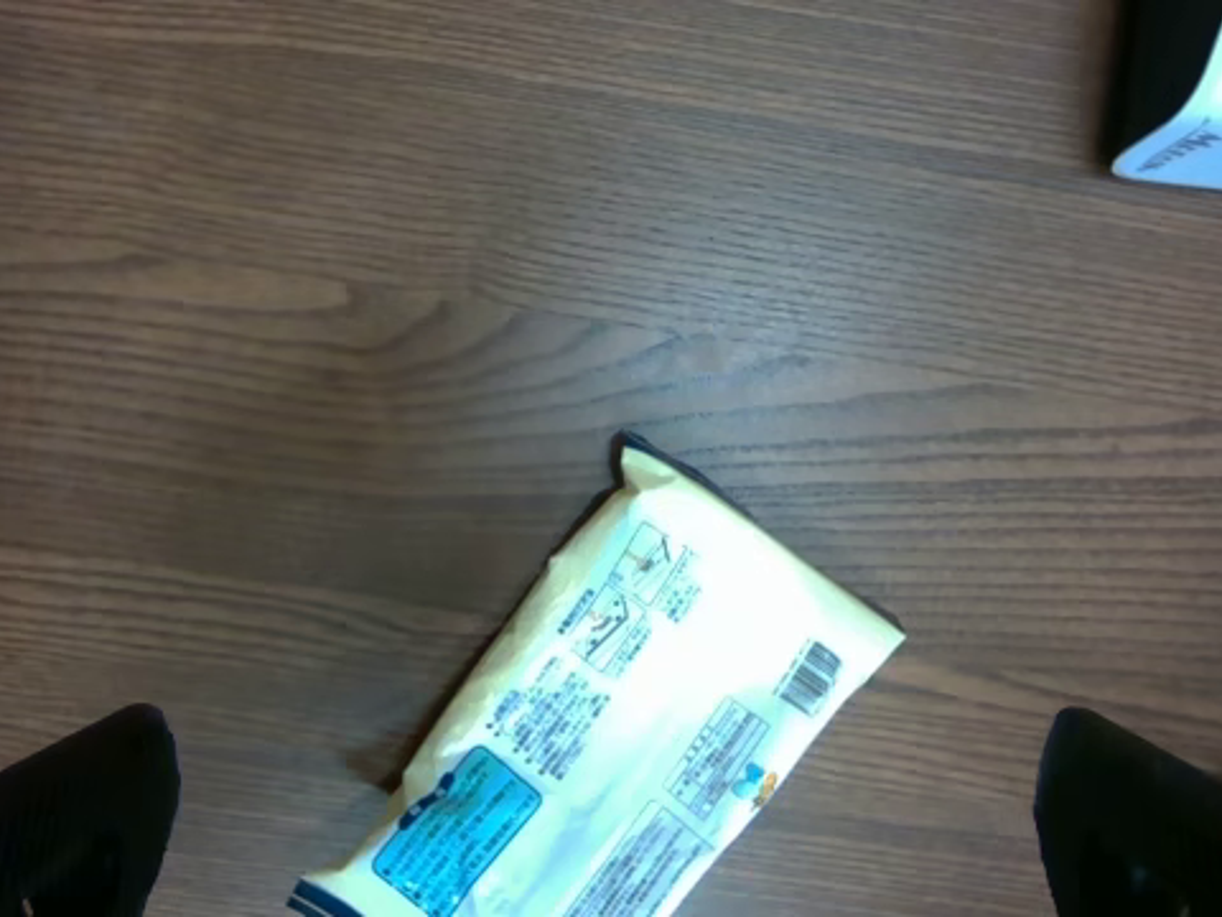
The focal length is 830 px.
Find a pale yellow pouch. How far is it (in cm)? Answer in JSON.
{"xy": [683, 650], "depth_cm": 31.8}
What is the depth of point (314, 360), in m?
0.33
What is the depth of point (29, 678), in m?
0.33
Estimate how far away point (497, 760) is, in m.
0.31
